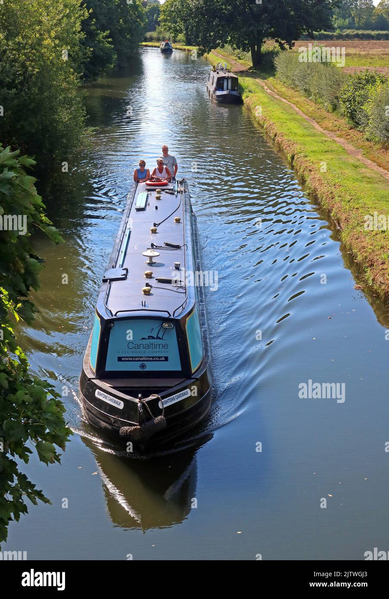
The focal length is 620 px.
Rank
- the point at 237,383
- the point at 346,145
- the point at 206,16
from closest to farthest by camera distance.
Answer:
the point at 237,383 → the point at 346,145 → the point at 206,16

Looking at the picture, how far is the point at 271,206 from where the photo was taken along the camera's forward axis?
20.4 metres

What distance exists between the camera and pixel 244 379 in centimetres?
1144

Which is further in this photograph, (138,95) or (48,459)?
(138,95)

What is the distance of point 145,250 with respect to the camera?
1166cm

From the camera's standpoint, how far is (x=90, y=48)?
35781mm

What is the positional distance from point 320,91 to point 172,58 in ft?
135

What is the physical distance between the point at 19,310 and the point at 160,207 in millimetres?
9028

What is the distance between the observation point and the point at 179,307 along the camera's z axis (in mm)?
9734

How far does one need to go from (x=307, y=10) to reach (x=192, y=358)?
152 feet

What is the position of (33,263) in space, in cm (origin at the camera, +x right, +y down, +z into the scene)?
(-134, -30, 519)

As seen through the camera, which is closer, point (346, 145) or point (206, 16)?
point (346, 145)

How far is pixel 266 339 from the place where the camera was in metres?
12.7

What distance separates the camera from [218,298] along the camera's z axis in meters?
14.3

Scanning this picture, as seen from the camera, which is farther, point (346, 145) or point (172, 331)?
point (346, 145)

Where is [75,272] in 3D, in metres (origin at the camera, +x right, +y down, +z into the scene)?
(-2.94, -0.66, 15.45)

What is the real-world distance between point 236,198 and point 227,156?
599 centimetres

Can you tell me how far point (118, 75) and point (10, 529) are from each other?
161ft

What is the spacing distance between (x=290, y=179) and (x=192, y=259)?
12831 millimetres

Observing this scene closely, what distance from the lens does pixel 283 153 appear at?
26609 millimetres

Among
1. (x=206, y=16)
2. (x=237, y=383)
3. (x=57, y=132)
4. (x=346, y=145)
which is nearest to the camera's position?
(x=237, y=383)

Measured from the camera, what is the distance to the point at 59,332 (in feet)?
41.8
